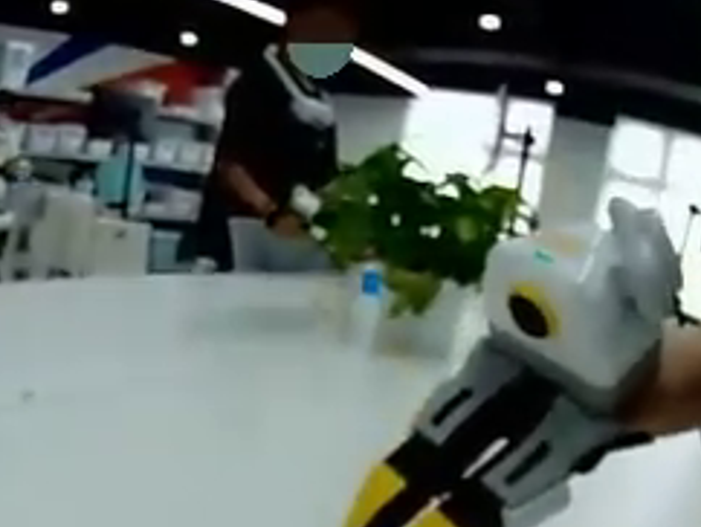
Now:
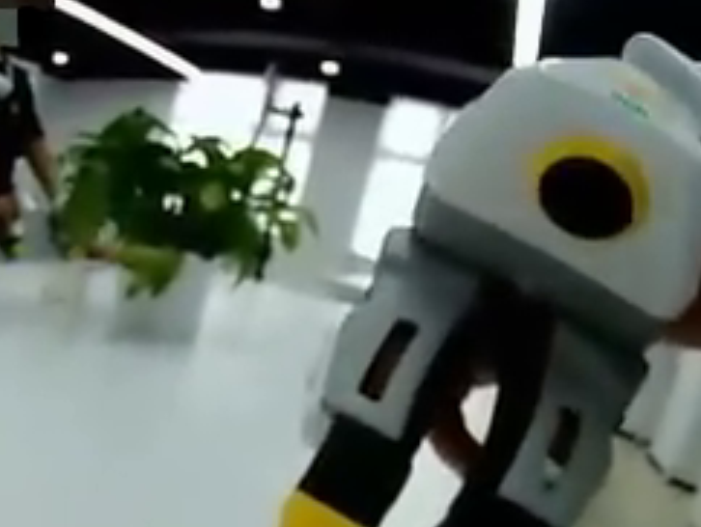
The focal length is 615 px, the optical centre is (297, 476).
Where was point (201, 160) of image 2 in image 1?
[454, 194]
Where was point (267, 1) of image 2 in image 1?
[487, 22]
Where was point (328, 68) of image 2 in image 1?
[553, 88]
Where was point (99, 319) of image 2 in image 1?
[365, 334]
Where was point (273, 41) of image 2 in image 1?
[497, 60]
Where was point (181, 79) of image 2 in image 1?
[411, 96]
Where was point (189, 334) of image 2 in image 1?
[446, 351]
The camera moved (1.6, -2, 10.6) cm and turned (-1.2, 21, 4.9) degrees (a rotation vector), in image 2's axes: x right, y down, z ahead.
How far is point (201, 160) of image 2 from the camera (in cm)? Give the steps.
Same point in image 1: (454, 194)
Lens distortion: too large to triangulate
Estimated depth ≈ 76.7 cm
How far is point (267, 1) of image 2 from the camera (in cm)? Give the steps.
Same point in image 1: (487, 22)
Lens distortion: too large to triangulate
Estimated depth ≈ 348.0 cm
